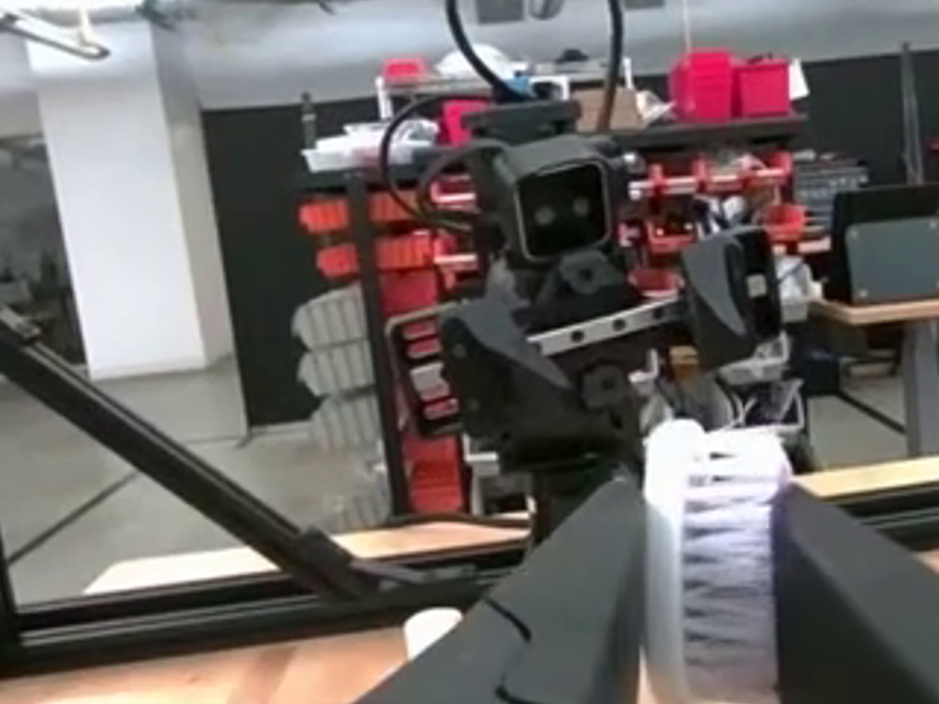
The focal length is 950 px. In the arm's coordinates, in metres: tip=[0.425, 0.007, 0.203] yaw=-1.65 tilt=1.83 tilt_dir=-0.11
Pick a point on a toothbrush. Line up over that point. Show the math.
Toothbrush: at (711, 570)
Spot straight below the gripper: (700, 514)
Error right in the picture ≈ -0.001 m
Error up in the picture ≈ -0.013 m
Picture right, in the arm's axes = (cos(yaw), sin(yaw)) = (cos(-1.65), sin(-1.65)) = (-0.079, -0.997)
Picture up, in the arm's axes = (-sin(yaw), cos(yaw)) = (0.997, -0.079)
Move = error right * picture right + error up * picture up = -0.001 * (-0.079, -0.997) + (-0.013) * (0.997, -0.079) = (-0.013, 0.002) m
New position = tip + move = (0.425, 0.007) + (-0.013, 0.002) = (0.412, 0.009) m
Distance to move = sqrt((-0.013)^2 + 0.002^2) = 0.013 m
Lined up to begin with (within 0.02 m)? 0.013 < 0.02, so yes
